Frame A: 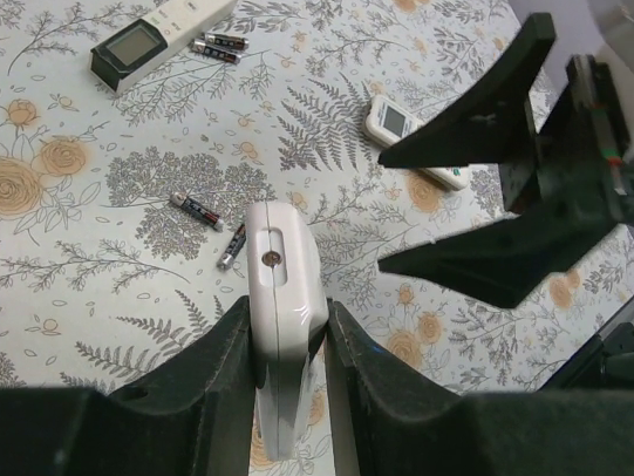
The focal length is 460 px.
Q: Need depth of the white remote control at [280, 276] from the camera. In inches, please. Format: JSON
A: {"result_in": 4.4}
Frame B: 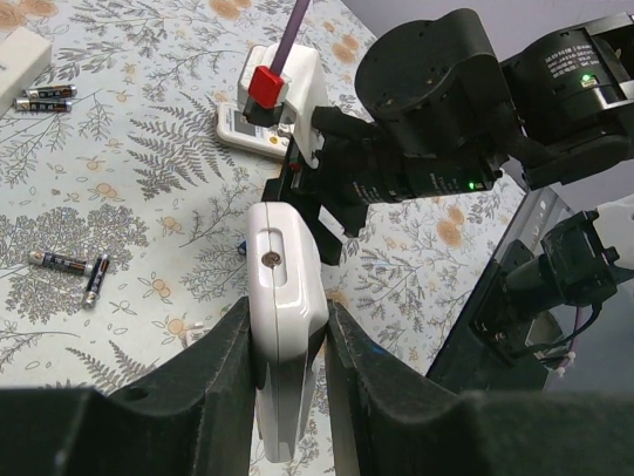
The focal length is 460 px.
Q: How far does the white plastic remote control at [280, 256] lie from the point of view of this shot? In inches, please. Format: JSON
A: {"result_in": 4.6}
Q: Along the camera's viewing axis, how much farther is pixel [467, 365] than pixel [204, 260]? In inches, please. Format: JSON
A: {"result_in": 3.8}
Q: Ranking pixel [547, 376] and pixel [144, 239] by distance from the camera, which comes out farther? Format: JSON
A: {"result": "pixel [547, 376]"}
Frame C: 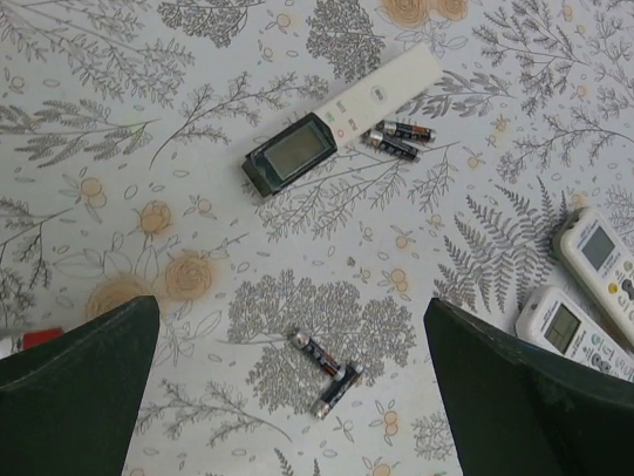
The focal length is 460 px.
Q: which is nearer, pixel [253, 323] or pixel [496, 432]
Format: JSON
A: {"result": "pixel [496, 432]"}
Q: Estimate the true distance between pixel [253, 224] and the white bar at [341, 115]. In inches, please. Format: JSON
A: {"result_in": 3.4}
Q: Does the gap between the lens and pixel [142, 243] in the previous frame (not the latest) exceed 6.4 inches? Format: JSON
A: {"result": true}
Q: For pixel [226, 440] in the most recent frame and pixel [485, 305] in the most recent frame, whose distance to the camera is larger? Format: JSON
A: {"result": "pixel [485, 305] in the most recent frame"}
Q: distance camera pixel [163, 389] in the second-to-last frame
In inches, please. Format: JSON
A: {"result_in": 2.9}
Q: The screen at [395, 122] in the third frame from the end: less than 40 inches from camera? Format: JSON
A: {"result": true}
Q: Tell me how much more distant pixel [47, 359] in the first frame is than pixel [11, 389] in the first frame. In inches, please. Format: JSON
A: {"result_in": 9.1}
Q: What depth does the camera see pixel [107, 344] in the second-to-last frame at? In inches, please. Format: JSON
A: {"result_in": 12.5}
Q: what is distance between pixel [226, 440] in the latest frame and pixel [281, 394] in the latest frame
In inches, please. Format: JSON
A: {"result_in": 1.7}
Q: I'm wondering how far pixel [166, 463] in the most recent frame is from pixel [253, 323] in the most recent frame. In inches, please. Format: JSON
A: {"result_in": 3.7}
